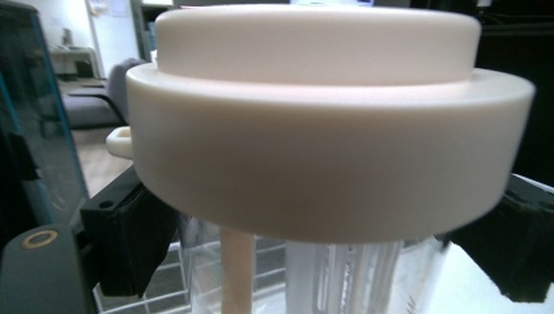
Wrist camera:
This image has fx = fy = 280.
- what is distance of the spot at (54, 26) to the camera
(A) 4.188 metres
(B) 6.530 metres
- A
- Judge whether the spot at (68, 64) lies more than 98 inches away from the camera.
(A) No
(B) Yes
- B
